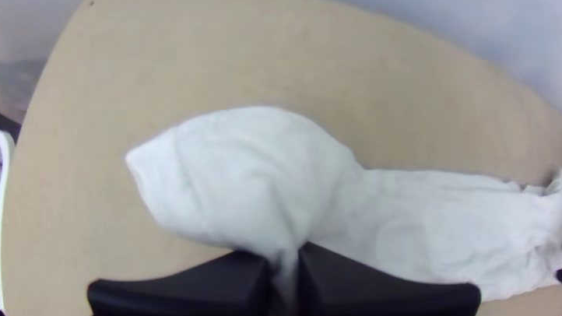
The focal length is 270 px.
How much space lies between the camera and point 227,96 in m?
0.229

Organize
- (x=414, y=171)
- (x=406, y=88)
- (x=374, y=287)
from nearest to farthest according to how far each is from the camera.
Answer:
(x=374, y=287), (x=414, y=171), (x=406, y=88)

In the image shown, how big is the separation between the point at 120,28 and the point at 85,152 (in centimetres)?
14.7

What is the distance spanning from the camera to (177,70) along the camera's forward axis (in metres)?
0.231

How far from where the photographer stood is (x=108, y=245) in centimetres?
18.4

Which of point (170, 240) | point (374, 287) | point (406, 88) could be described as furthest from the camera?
point (406, 88)

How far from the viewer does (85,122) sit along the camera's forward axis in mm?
208

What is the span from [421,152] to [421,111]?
0.152 ft

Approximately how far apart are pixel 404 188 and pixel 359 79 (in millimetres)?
114

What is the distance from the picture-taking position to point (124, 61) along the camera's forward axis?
0.229 meters

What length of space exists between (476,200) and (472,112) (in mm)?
112

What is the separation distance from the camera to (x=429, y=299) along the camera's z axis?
3.6cm

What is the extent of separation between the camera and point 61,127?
0.668 feet

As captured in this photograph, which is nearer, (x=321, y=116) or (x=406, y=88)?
(x=321, y=116)

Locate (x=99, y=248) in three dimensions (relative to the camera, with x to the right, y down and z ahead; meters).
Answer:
(-0.156, 0.075, 0.182)

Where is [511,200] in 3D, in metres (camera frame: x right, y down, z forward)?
(0.271, 0.044, 0.225)

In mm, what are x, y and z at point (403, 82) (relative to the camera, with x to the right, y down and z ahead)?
(130, -82, 257)

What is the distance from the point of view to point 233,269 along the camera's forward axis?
6.7 cm

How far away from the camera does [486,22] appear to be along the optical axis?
0.263 m

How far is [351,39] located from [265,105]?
0.413 ft

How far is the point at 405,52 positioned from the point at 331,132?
147 millimetres

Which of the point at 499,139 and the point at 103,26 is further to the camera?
the point at 499,139

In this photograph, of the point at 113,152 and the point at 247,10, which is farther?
the point at 247,10
